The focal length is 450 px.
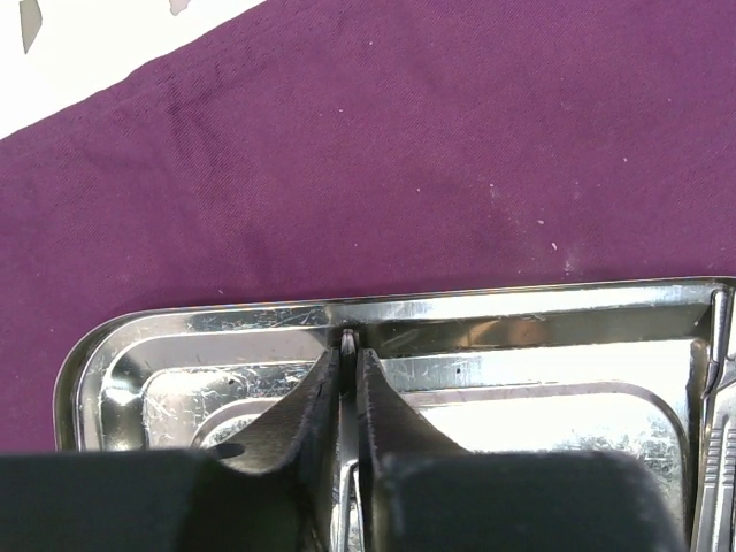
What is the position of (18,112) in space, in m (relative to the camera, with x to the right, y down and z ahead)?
(-0.120, -0.057, 0.150)

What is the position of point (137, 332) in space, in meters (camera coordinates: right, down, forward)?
(-0.081, 0.018, 0.151)

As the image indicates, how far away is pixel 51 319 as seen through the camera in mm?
153

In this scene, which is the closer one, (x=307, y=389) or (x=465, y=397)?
(x=307, y=389)

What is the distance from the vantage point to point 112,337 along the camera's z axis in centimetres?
15.1

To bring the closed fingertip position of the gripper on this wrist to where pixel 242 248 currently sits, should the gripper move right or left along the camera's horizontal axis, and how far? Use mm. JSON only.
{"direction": "left", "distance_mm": 36}

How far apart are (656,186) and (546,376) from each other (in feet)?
0.234

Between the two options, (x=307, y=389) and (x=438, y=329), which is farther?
(x=438, y=329)

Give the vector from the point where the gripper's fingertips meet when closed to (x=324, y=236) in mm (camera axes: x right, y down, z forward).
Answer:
(-9, -39, 0)

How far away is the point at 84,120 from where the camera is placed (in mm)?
148

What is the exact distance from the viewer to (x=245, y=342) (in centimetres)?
15.1

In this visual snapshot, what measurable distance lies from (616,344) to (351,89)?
121mm

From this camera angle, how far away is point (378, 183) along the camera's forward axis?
0.147 metres

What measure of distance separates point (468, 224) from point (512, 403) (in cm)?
6.2

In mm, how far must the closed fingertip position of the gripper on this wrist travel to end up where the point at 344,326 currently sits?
9

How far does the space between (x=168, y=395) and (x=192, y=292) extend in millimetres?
37

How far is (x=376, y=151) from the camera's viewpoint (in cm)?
14.6

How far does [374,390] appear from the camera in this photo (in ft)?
0.340

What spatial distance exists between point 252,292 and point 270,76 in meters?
0.071

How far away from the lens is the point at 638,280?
0.146 metres

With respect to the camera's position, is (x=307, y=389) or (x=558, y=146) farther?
(x=558, y=146)

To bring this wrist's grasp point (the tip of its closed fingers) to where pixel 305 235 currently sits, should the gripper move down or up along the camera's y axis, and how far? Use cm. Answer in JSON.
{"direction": "up", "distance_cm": 3.9}

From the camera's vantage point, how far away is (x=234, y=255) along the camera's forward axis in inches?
5.90

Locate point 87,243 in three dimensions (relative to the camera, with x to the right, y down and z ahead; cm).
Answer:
(-9.8, -1.2, 15.1)

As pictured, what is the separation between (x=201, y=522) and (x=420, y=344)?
0.122 meters
